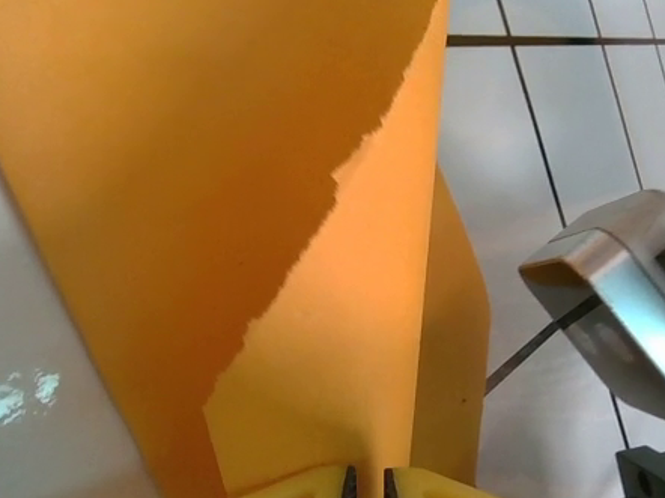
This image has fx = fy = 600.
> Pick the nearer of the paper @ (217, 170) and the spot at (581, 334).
The paper @ (217, 170)
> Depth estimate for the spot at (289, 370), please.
8.8 centimeters
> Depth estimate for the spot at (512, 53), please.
21.6 centimeters
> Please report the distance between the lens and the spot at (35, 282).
9.1 centimeters
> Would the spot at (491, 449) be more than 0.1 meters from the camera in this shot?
Yes
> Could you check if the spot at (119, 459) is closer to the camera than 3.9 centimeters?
No
